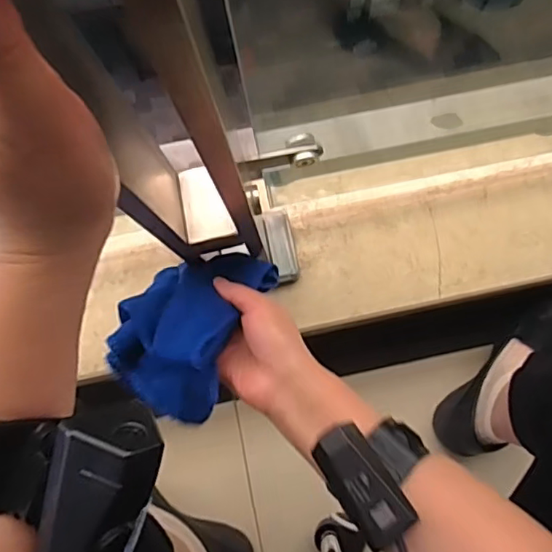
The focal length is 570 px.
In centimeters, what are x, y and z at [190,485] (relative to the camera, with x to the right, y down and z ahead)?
(-10.8, 26.5, 75.7)

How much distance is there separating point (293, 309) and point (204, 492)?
0.28m

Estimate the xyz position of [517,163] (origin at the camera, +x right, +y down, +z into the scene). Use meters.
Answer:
(0.290, -0.135, 0.655)

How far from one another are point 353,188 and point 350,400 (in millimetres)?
319

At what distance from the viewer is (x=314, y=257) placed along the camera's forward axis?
65.2 cm

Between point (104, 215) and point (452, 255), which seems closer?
point (104, 215)

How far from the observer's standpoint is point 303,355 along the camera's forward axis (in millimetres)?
425

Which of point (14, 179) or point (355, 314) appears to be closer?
point (14, 179)

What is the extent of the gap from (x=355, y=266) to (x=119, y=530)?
469 mm

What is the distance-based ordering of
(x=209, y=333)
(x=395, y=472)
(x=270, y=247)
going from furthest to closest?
1. (x=270, y=247)
2. (x=209, y=333)
3. (x=395, y=472)

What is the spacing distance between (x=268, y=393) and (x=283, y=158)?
18.5cm

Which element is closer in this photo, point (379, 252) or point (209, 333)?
point (209, 333)

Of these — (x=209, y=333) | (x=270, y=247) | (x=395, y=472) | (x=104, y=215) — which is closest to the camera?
(x=104, y=215)

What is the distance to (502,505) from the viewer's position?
36.1 centimetres

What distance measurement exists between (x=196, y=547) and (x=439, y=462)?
1.227 ft

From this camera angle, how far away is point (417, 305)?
64.3 centimetres

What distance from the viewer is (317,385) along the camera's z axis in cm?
41.2

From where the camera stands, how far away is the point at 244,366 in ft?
1.44

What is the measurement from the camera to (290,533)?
2.437 feet

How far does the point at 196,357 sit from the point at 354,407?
0.383ft

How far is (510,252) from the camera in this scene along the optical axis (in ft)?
2.12

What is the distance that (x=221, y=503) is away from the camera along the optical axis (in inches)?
29.75

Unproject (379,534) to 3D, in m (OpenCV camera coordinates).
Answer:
(0.060, 0.146, 0.333)
